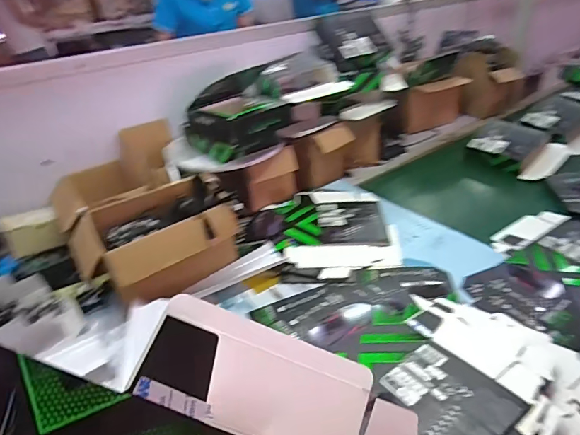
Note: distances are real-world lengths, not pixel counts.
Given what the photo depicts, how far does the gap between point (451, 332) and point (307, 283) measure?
1.009 ft

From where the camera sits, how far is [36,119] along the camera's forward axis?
1014mm

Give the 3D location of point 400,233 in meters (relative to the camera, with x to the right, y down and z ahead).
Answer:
(0.257, 0.038, 0.934)

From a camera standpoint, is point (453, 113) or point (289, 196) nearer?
point (289, 196)

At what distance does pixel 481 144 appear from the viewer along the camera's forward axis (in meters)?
1.211

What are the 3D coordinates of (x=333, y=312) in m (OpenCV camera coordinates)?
(0.074, 0.160, 0.681)

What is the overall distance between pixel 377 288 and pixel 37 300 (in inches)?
25.78

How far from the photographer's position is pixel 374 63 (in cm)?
121.4

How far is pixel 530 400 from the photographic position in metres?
0.479

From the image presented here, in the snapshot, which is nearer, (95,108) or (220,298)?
(220,298)

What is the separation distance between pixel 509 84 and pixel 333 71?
0.789m

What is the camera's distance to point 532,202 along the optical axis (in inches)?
45.24

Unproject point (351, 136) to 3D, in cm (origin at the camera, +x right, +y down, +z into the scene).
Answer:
(17.6, -22.6, 115.3)

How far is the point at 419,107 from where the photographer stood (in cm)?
139.0

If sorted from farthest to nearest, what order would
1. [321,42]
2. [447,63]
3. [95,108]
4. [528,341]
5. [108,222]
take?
1. [447,63]
2. [321,42]
3. [95,108]
4. [108,222]
5. [528,341]

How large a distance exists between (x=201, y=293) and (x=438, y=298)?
44.1cm

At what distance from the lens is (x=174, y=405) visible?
252mm

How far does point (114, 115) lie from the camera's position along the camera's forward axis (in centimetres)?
108.6

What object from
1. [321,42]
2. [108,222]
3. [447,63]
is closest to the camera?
[108,222]

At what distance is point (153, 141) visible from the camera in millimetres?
1086

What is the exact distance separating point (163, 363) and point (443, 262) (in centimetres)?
69.3

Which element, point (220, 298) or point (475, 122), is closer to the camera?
point (220, 298)

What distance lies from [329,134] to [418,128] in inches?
19.11
